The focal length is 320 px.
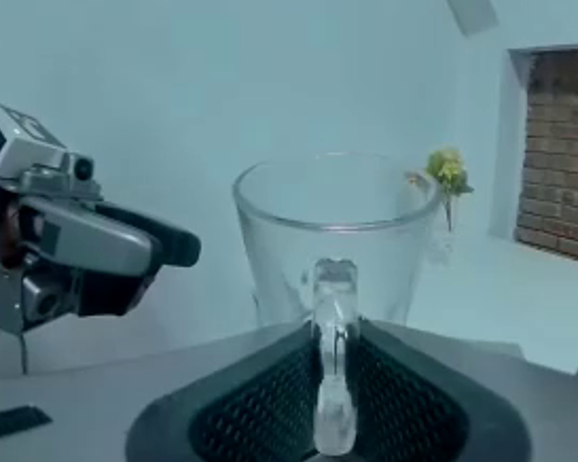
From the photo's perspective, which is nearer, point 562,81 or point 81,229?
point 81,229

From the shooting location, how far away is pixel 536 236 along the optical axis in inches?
38.24

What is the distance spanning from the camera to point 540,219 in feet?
3.098

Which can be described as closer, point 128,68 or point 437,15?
point 128,68

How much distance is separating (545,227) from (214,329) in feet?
3.619

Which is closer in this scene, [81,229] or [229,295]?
[81,229]

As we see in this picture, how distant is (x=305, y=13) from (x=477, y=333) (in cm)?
74.4

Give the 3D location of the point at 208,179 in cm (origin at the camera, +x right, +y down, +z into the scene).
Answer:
(-15.8, -9.7, 61.8)

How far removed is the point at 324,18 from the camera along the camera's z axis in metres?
0.613

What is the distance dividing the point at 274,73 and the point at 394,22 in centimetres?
41.0

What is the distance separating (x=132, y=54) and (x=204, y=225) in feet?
1.132

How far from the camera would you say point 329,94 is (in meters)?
0.686

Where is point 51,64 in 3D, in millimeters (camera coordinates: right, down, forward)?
(-393, -240, 417)

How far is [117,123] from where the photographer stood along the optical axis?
0.503 meters

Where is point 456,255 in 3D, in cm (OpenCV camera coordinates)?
(47.1, 8.6, 84.9)

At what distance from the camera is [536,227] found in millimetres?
966

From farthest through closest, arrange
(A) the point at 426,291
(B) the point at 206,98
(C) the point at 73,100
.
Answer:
(A) the point at 426,291 → (B) the point at 206,98 → (C) the point at 73,100

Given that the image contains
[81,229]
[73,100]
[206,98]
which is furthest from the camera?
[206,98]

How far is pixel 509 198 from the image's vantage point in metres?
0.990

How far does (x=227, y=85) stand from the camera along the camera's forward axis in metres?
0.572

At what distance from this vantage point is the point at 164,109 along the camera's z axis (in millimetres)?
532

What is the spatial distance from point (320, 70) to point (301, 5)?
0.507 ft

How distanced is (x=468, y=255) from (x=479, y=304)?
25.8 cm
